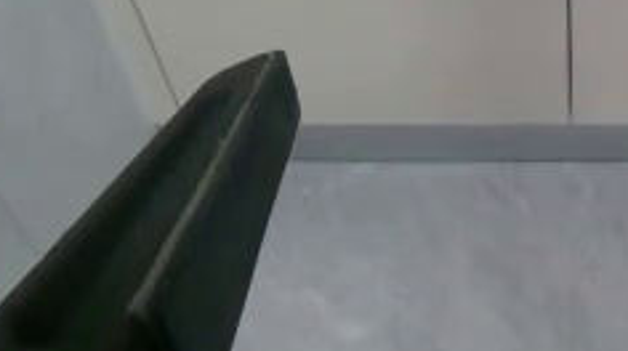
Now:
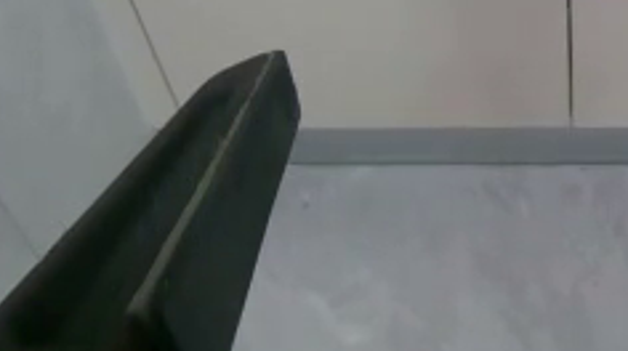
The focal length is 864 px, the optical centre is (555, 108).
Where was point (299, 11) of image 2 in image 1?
[294, 12]
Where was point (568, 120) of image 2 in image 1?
[567, 118]
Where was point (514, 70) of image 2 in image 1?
[514, 67]
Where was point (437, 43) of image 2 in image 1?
[437, 40]
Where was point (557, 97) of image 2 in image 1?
[556, 94]
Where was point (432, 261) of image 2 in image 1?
[431, 258]
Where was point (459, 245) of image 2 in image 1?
[457, 242]
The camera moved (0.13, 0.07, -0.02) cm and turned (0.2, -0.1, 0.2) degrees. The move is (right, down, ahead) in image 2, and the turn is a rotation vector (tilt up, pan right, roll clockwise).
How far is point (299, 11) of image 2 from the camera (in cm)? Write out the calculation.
Match in image 1: (294, 12)
Lens distortion: small
Without the rotation = (294, 12) rotated by (-0.2, 0.1, -0.2) degrees = (295, 16)
Parallax in y = 16 − 11 = 5 px, too small to triangulate
Estimated depth ≈ 79.9 cm
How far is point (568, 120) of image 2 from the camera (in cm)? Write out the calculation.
Match in image 1: (567, 118)
Lens distortion: small
Without the rotation = (567, 118) rotated by (-0.2, 0.1, -0.2) degrees = (569, 121)
Parallax in x = 569 − 568 = 1 px, too small to triangulate
Estimated depth ≈ 89.7 cm
